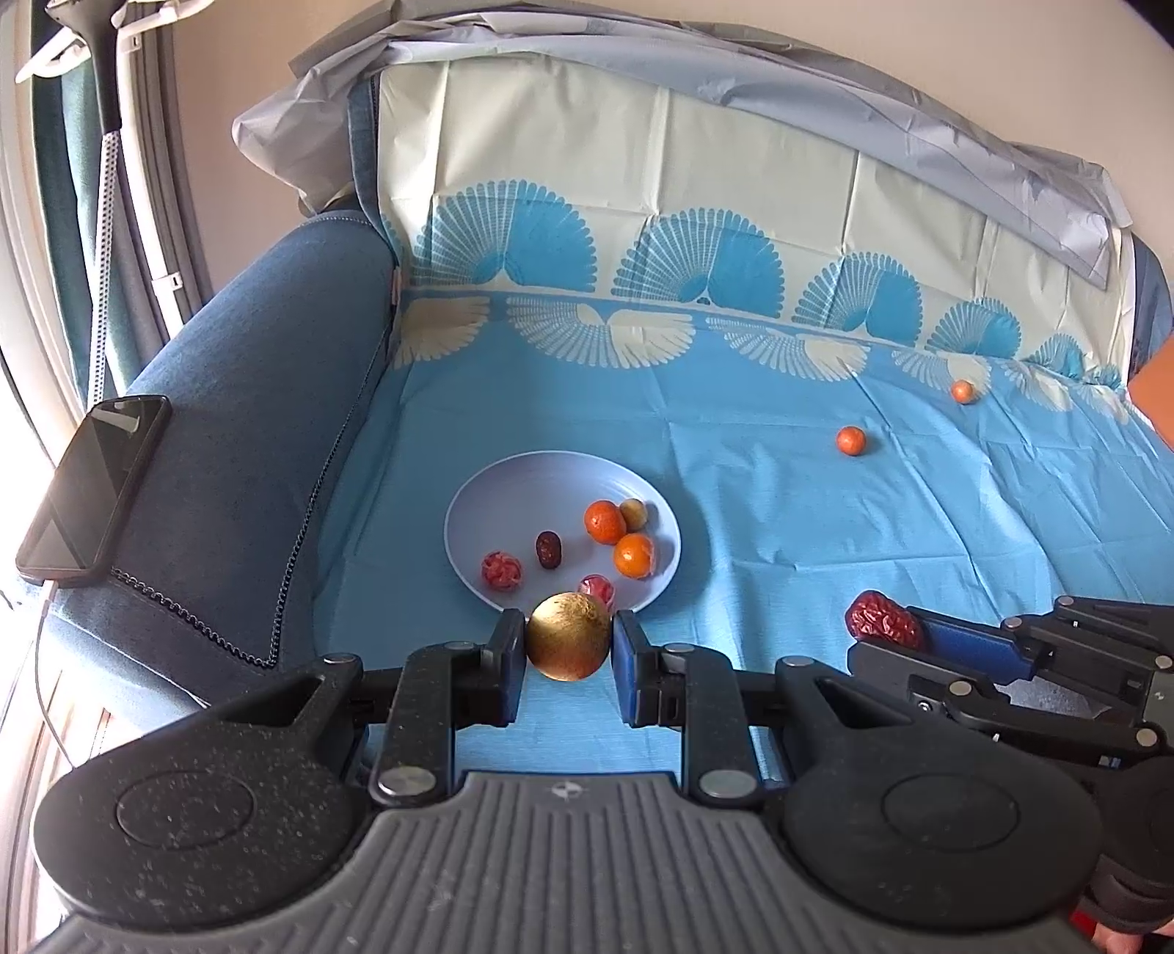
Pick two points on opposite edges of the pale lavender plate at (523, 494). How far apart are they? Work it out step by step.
Physical size ≈ 19.6 cm
Opposite edges: (445, 536), (678, 527)
Size in pixels = sqrt((678 - 445)^2 + (536 - 527)^2) = 233 px
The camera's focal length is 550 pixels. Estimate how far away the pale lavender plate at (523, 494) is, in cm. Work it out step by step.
Distance = focal length * physical size / size in pixels = 550 * 19.6 / 233 = 46.3 cm
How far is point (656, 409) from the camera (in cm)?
62.2
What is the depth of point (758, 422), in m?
0.62
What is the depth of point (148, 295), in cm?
67.2
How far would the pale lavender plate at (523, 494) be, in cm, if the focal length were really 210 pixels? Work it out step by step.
Distance = focal length * physical size / size in pixels = 210 * 19.6 / 233 = 17.7 cm
